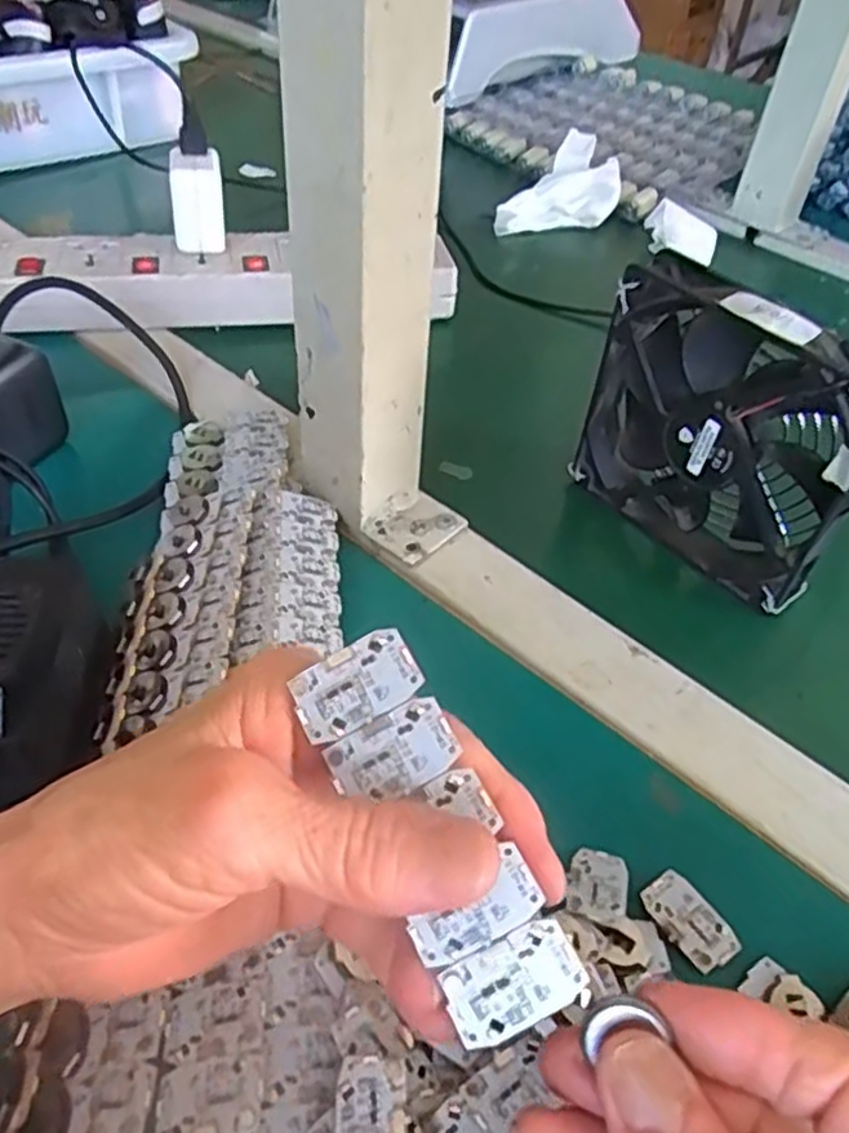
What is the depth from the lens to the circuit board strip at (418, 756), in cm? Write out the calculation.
Edges: (343, 649), (532, 1027)
True size across the line of sight: about 9.4 cm
Size in pixels = sqrt((532 - 343)^2 + (1027 - 649)^2) = 423 px
Focal length: about 820 px
Depth = focal length * true size / size in pixels = 820 * 9.4 / 423 = 18.2 cm
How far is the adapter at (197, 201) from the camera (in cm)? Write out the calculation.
Edges: (193, 154), (201, 255)
True size across the line of sight: about 5.8 cm
Size in pixels = sqrt((201 - 193)^2 + (255 - 154)^2) = 101 px
Depth = focal length * true size / size in pixels = 820 * 5.8 / 101 = 47.1 cm
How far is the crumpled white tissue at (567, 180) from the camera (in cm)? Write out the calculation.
Edges: (595, 134), (498, 237)
True size across the line of sight: about 10.6 cm
Size in pixels = sqrt((595 - 498)^2 + (237 - 134)^2) = 141 px
Depth = focal length * true size / size in pixels = 820 * 10.6 / 141 = 61.6 cm
